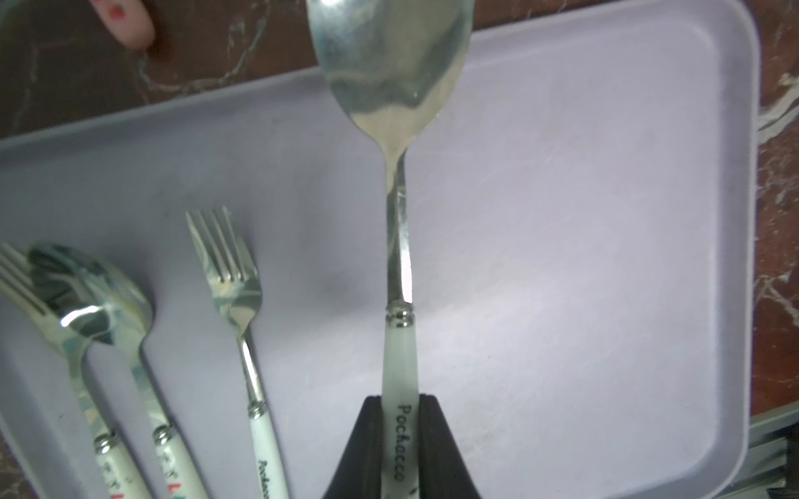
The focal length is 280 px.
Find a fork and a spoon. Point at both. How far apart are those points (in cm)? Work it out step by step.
Fork: at (231, 272), depth ~ 13.6 cm
Spoon: at (98, 302), depth ~ 12.0 cm
Difference in the image plane ~ 4.9 cm
Depth difference = 13.6 - 12.0 = 1.6 cm
Total distance = sqrt(difference in the image plane**2 + depth difference**2) = sqrt(4.9**2 + 1.6**2) = 5.2 cm
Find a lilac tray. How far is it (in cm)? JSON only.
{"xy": [581, 165], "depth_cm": 14.3}
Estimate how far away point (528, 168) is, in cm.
14.0
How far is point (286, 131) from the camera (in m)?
0.128
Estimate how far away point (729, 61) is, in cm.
13.5
